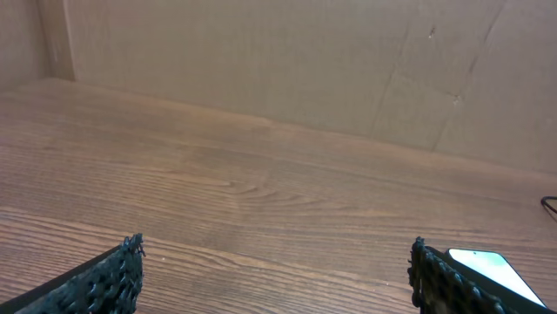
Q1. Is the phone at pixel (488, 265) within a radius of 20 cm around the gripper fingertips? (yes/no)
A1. no

